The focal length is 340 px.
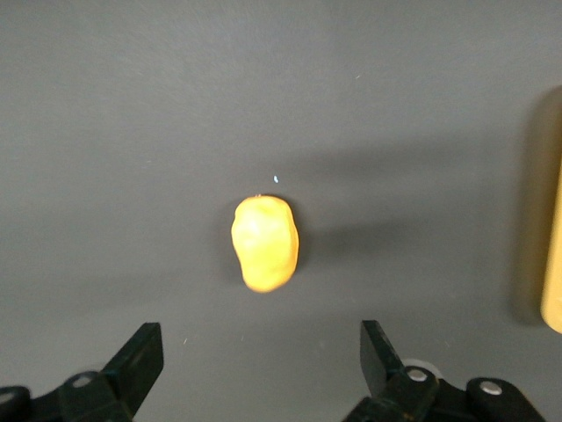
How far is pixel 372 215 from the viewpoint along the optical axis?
13.79 inches

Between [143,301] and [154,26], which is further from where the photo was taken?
[143,301]

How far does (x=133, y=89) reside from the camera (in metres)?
0.312

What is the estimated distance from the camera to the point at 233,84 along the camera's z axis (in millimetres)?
312

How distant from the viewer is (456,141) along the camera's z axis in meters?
0.327

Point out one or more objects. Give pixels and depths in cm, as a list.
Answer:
- potato (263, 244): 30.4 cm

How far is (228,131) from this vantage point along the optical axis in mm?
324

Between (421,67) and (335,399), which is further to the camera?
(335,399)

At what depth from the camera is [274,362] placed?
1.330ft

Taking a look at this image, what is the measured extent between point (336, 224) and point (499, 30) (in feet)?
0.743

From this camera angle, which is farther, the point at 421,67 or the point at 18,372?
the point at 18,372

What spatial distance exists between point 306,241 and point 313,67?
6.67 inches

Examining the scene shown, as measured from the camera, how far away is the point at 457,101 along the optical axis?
0.316 metres

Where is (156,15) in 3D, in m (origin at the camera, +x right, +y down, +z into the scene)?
(-0.111, -0.174, 0.294)

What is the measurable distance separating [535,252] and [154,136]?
0.413 meters

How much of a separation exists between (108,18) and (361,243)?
12.49 inches

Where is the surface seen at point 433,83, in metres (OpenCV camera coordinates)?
(0.138, -0.121, 0.311)

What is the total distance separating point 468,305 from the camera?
38.2 cm
